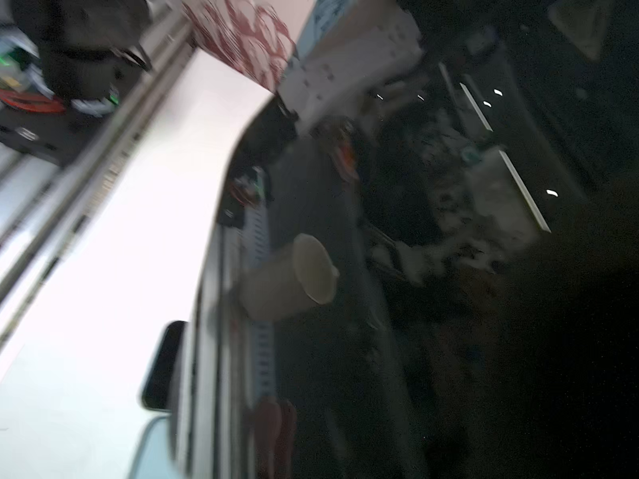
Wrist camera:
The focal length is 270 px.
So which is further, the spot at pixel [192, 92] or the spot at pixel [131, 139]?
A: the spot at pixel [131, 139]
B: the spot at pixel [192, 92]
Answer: B
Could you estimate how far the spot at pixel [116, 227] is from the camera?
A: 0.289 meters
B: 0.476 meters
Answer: A
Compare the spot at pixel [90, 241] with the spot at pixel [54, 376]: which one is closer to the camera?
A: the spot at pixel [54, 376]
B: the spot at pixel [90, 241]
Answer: A
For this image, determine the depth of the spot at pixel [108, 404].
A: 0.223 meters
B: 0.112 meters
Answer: A
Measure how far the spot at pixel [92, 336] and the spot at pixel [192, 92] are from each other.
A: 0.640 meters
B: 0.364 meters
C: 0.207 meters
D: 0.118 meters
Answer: B
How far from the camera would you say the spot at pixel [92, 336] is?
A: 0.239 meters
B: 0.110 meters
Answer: A
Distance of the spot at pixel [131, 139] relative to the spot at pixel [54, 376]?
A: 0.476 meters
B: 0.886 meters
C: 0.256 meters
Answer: C
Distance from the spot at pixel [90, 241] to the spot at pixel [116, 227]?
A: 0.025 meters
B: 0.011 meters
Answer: A
